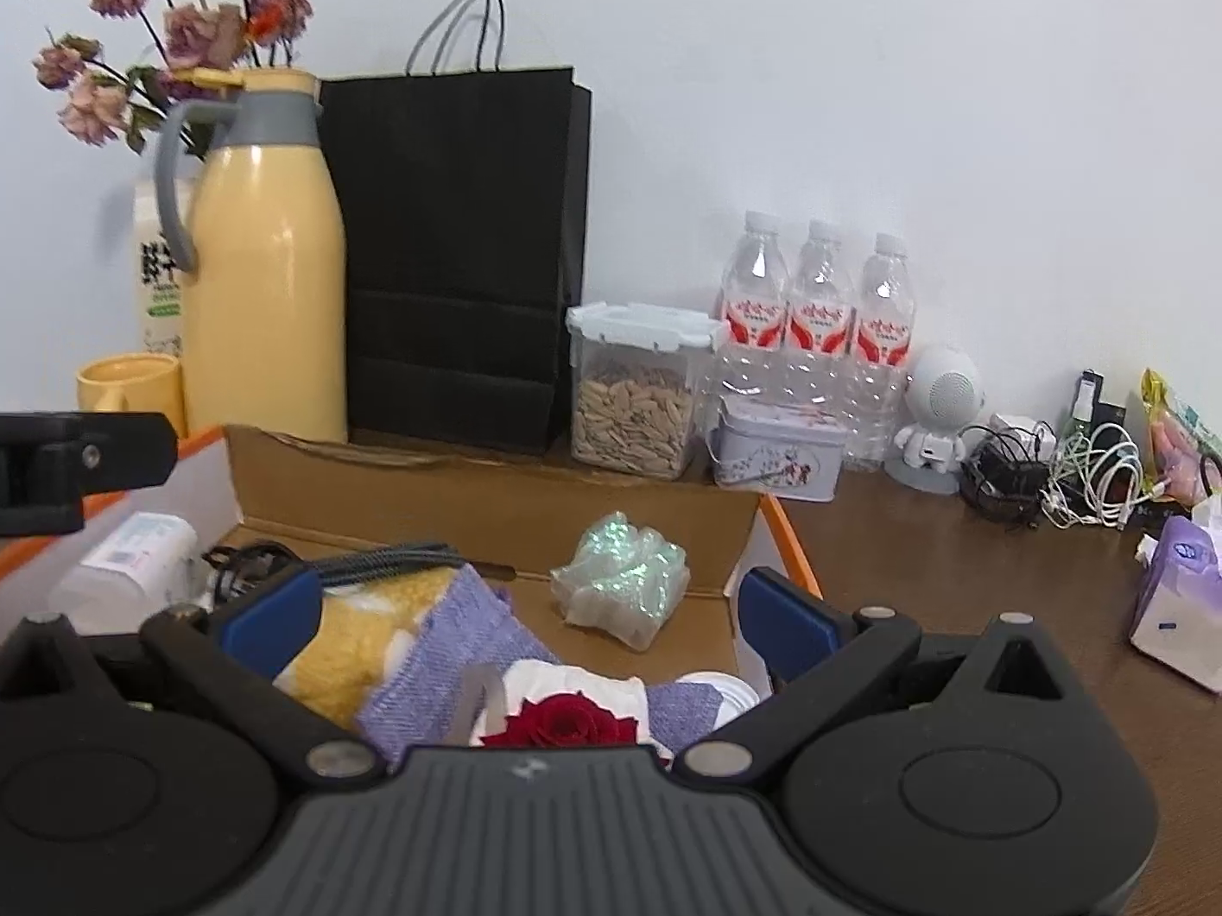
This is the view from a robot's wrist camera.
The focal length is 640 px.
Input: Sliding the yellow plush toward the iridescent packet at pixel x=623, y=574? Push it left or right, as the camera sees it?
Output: right
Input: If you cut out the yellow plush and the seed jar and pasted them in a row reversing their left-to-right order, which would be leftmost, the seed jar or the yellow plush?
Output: the seed jar
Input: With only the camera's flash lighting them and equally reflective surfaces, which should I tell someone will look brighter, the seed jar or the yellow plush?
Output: the yellow plush
